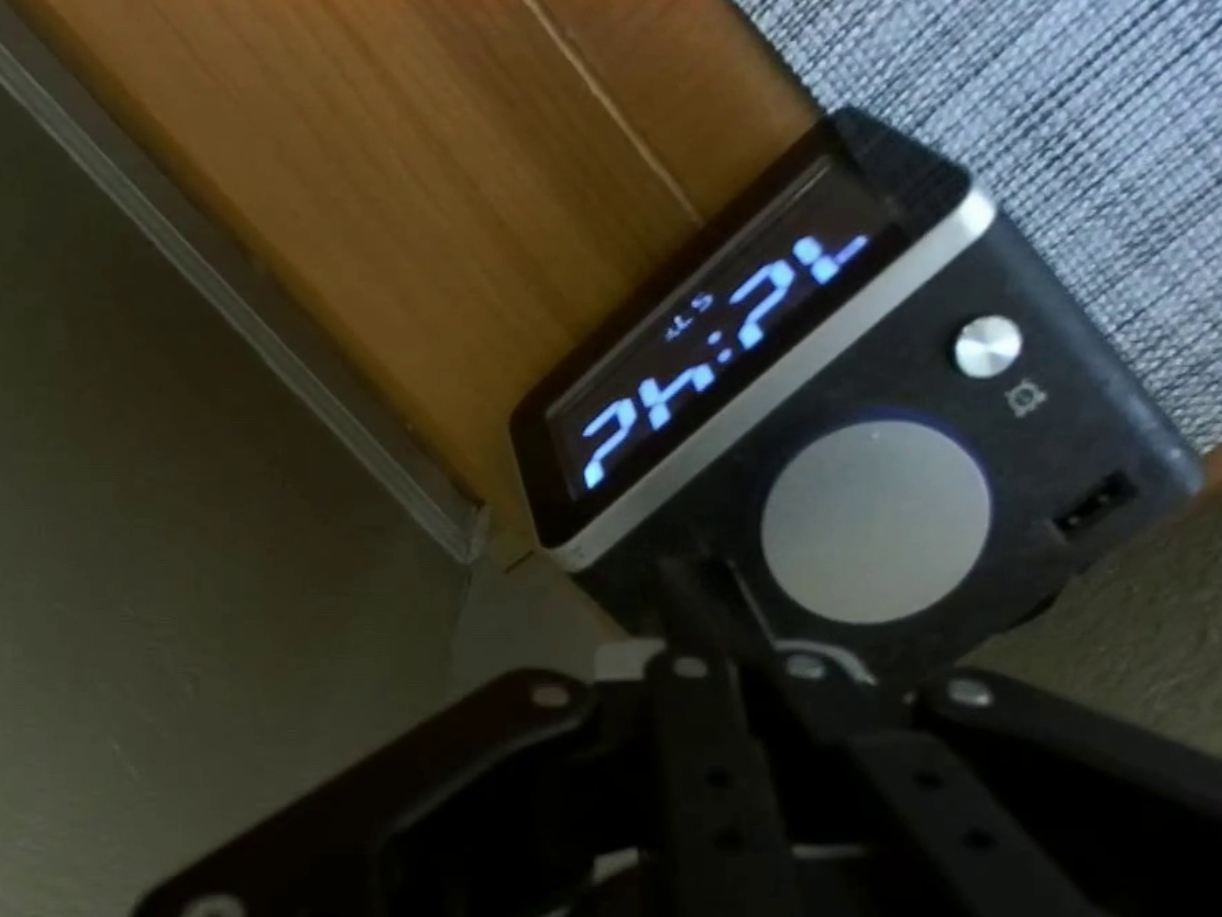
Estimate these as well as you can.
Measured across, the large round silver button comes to 3.9cm.
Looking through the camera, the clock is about 17.0cm away.
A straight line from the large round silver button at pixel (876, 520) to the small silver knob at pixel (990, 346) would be 3.4cm long.
